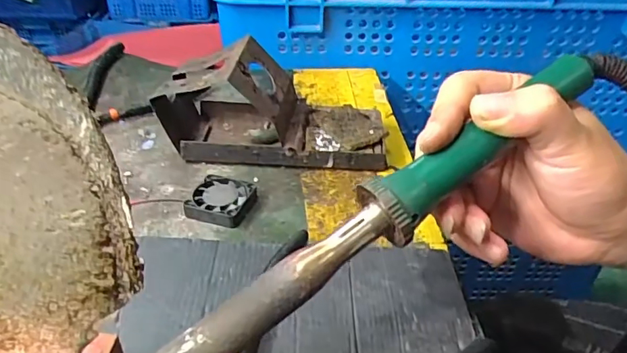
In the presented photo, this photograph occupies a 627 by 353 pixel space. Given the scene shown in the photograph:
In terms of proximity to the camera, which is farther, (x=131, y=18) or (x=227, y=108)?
(x=131, y=18)

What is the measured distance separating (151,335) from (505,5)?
0.476 metres

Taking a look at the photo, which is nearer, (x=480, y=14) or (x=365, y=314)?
(x=365, y=314)

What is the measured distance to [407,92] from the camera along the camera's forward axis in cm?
62.2

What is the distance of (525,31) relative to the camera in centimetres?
57.1

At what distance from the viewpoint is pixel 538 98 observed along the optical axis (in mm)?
224

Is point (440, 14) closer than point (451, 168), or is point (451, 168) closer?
point (451, 168)

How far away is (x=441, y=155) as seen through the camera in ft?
0.757

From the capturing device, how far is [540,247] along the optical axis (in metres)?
0.280

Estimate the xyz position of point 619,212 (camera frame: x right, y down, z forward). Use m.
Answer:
(0.142, 0.017, 0.244)

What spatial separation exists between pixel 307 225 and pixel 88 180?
18.4cm

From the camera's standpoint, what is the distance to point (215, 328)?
0.205 meters

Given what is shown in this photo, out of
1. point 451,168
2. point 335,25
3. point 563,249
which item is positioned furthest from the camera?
point 335,25

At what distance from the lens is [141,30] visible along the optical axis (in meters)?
1.795

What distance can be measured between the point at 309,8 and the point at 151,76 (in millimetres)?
178

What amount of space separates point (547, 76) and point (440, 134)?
7.0 centimetres

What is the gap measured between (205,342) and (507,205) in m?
0.174

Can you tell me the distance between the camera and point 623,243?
0.851ft

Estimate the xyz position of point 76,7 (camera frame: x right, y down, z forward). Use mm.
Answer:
(-789, -560, 1740)

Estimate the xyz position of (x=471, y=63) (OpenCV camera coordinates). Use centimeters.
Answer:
(18.1, -12.8, 59.6)

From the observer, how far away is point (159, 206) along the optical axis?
0.366m

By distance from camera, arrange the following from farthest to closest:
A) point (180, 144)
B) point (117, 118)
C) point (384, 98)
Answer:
1. point (384, 98)
2. point (117, 118)
3. point (180, 144)

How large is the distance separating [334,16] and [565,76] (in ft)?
1.129
